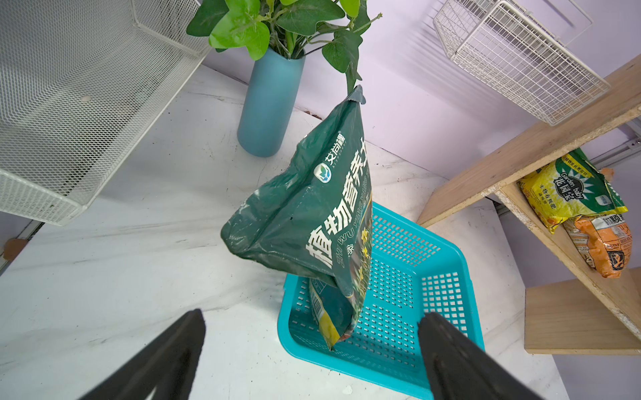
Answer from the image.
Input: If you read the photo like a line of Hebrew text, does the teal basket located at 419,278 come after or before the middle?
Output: before
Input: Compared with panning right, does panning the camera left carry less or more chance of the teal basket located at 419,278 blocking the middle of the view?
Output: less
